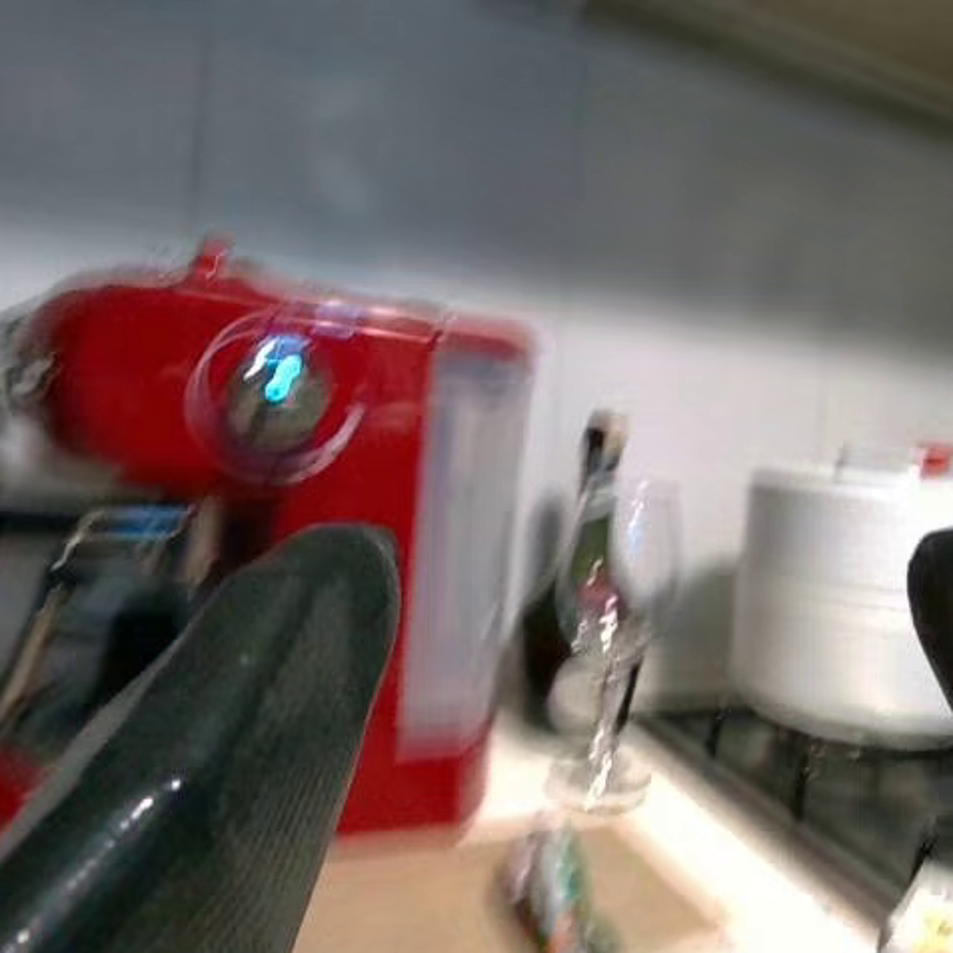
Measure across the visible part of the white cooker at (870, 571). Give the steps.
Physical size ~ 17.4 cm
Edges: (846, 739), (885, 470)
Size in pixels = sqrt((885 - 846)**2 + (739 - 470)**2) = 272 px
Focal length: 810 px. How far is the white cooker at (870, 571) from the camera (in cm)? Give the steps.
Depth = focal length * physical size / size in pixels = 810 * 17.4 / 272 = 51.8 cm
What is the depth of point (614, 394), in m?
0.685
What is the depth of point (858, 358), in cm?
80.3
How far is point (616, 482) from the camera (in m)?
0.589
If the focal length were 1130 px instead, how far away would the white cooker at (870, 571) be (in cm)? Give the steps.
Depth = focal length * physical size / size in pixels = 1130 * 17.4 / 272 = 72.3 cm
